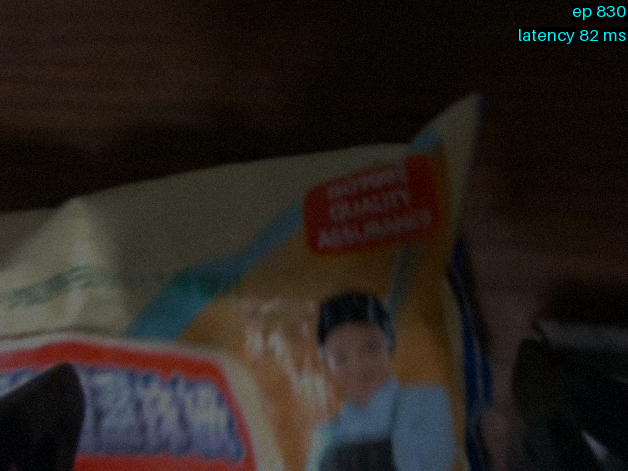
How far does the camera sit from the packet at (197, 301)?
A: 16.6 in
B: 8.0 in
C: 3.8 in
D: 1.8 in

C

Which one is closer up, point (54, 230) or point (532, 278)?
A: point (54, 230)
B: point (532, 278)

A

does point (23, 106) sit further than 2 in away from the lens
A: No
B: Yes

B

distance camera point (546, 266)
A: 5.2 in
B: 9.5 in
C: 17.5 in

A

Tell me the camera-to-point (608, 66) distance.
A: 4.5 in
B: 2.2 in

A

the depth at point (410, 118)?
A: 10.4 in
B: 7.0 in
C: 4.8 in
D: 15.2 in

C

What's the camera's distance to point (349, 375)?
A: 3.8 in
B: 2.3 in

A

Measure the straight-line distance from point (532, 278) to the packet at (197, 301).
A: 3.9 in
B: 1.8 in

A

